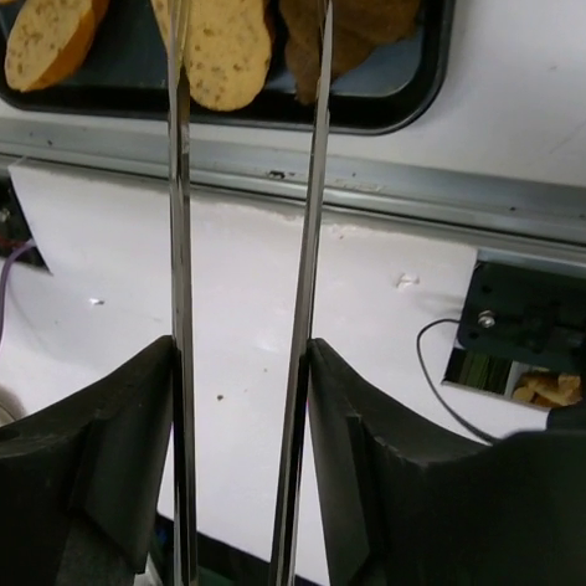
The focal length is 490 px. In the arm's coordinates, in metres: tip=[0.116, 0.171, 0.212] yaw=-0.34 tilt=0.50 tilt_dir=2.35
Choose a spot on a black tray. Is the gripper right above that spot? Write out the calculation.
Black tray: at (378, 98)
Where the gripper would land: (400, 134)
Offset right in the image ≈ -0.016 m
Offset up in the image ≈ 0.020 m
Image right, in the arm's axes = (cos(yaw), sin(yaw)) = (cos(-0.34), sin(-0.34)) = (0.943, -0.333)
Image up, in the arm's axes = (-sin(yaw), cos(yaw)) = (0.333, 0.943)
Move = offset right * image right + offset up * image up = -0.016 * (0.943, -0.333) + 0.020 * (0.333, 0.943) = (-0.008, 0.024) m
Target = tip + move = (0.116, 0.171) + (-0.008, 0.024) = (0.108, 0.195) m
Distance to move = sqrt((-0.008)^2 + 0.024^2) = 0.025 m
Lined up (within 0.02 m)? 0.025 >= 0.02, so no
